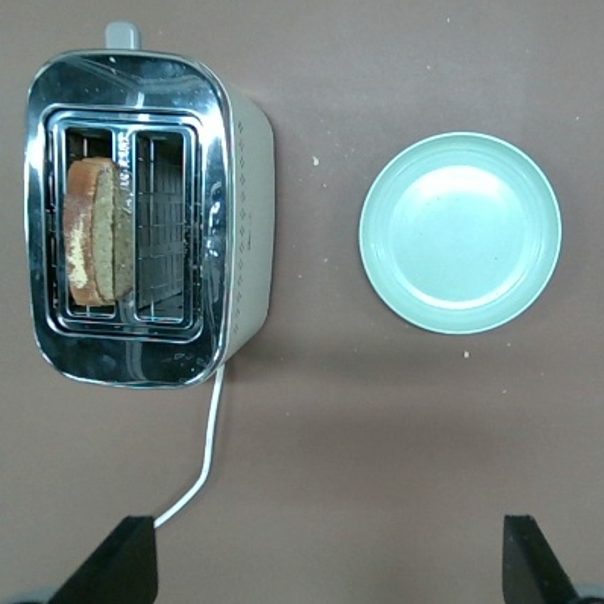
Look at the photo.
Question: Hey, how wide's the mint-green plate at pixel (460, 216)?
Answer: 19.8 centimeters.

